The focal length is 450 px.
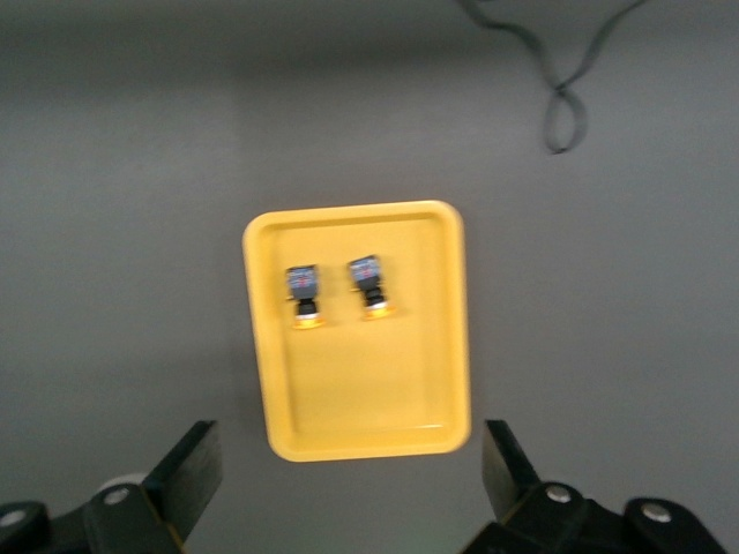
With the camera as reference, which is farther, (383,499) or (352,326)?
(383,499)

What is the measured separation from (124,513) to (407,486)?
601 mm

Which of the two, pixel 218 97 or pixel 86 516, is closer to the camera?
pixel 86 516

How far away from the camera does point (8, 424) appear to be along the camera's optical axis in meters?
0.633

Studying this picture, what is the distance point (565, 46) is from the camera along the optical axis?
53.5 cm

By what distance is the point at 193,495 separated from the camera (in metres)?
0.130

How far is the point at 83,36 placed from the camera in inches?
21.42

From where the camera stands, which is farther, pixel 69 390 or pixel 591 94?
pixel 69 390

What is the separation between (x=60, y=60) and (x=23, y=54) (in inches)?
1.77

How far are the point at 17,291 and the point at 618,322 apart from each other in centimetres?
80.9

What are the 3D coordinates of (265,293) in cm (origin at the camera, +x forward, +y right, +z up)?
(57.2, -13.8, -1.9)

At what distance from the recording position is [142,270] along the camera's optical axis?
0.592 metres

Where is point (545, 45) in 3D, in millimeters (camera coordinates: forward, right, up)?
(535, 209, 282)

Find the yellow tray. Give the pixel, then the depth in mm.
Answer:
(370, 391), 614 mm

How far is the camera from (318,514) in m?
0.648

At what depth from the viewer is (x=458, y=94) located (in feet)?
1.793

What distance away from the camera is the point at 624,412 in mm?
612

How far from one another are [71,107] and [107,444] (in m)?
0.461
